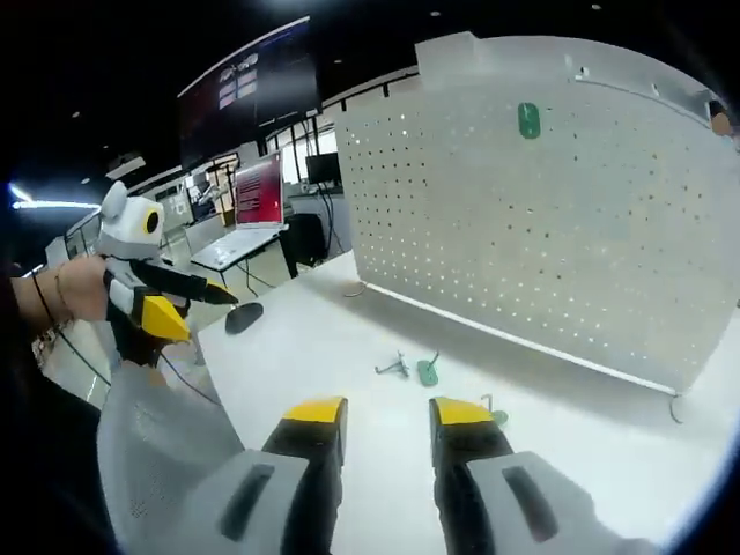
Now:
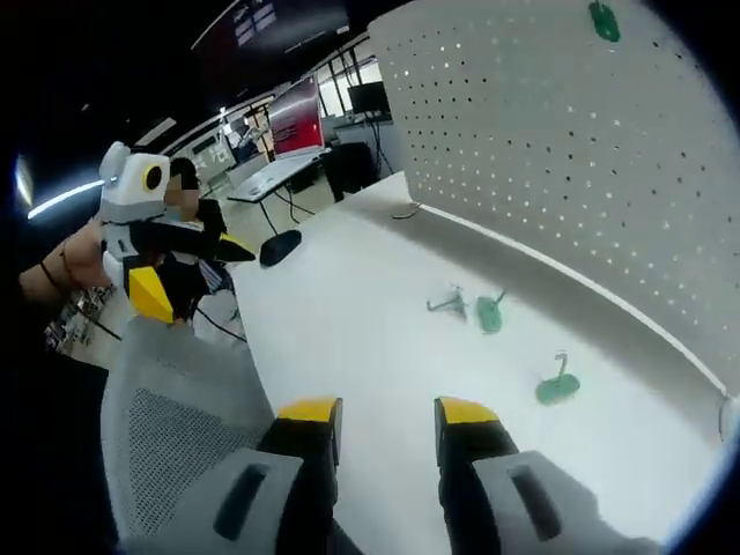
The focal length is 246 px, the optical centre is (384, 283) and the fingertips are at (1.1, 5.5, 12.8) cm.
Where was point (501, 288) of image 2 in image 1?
[434, 351]
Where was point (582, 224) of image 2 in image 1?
[503, 294]
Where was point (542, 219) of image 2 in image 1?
[470, 293]
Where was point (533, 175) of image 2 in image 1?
[465, 257]
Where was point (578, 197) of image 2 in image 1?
[504, 273]
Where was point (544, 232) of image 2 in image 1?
[471, 304]
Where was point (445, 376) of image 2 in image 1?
[394, 423]
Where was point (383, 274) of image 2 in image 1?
[337, 346]
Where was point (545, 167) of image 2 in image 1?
[473, 250]
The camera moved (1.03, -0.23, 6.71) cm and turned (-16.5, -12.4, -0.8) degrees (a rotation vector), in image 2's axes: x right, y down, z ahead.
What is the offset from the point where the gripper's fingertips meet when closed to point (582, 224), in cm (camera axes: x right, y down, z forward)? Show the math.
Match in image 1: (503, 294)
Lens distortion: too large to triangulate
Estimated depth ≈ 20.8 cm
Right of the camera ≈ 22.7 cm
Down from the camera ≈ -6.8 cm
Offset = (right, down, depth) − fingertips = (22.7, -6.8, 20.8) − (1.1, 5.5, 12.8) = (21.6, -12.3, 8.0) cm
Would the fingertips close on that exact spot? no
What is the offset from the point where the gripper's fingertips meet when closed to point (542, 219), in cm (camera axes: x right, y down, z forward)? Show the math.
Match in image 1: (470, 293)
Lens distortion: too large to triangulate
Estimated depth ≈ 25.2 cm
Right of the camera ≈ 19.7 cm
Down from the camera ≈ -8.1 cm
Offset = (right, down, depth) − fingertips = (19.7, -8.1, 25.2) − (1.1, 5.5, 12.8) = (18.6, -13.6, 12.4) cm
Would the fingertips close on that exact spot? no
